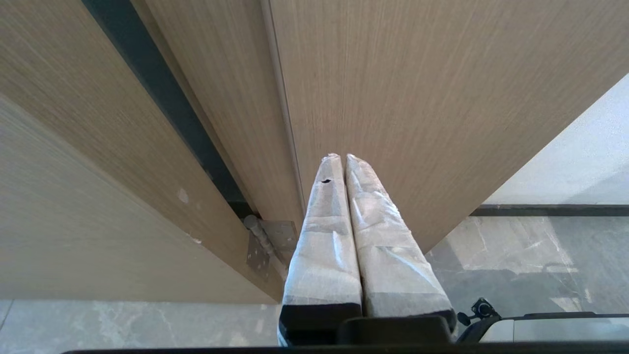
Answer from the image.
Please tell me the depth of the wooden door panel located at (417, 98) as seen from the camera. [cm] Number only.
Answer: 18.8
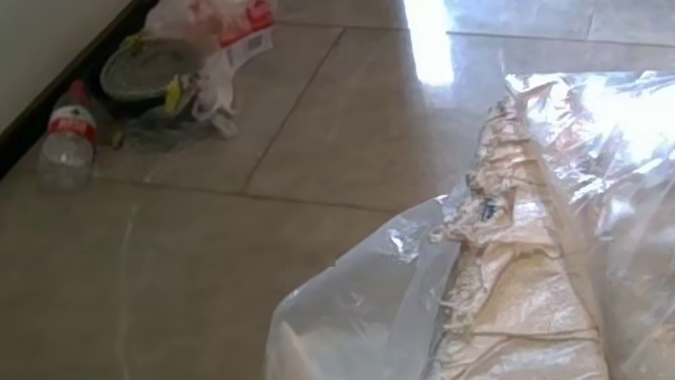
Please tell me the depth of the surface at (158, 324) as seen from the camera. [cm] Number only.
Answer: 102.6
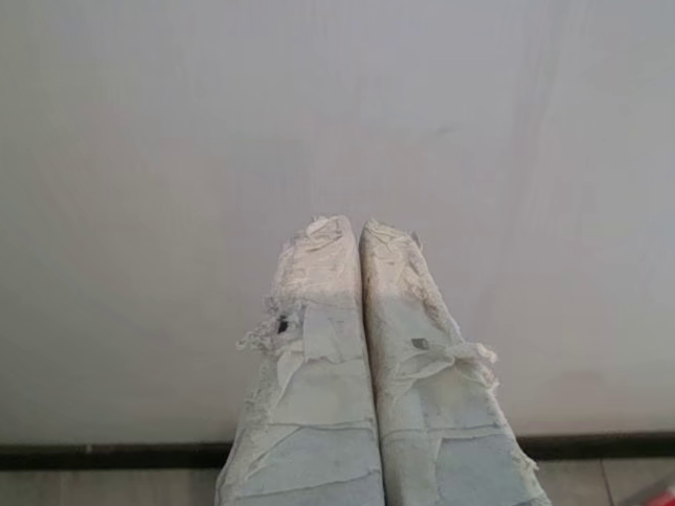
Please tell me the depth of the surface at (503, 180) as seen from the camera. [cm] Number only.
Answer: 48.1
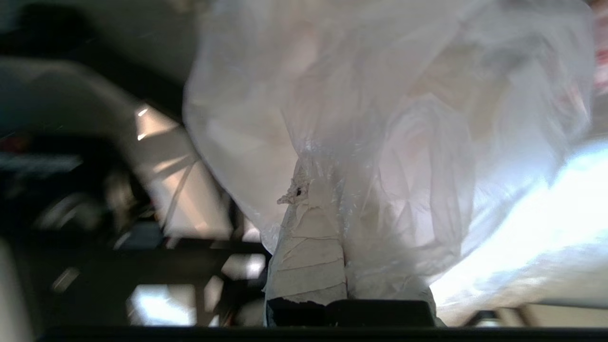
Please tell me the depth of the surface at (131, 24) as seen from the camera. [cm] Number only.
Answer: 54.1
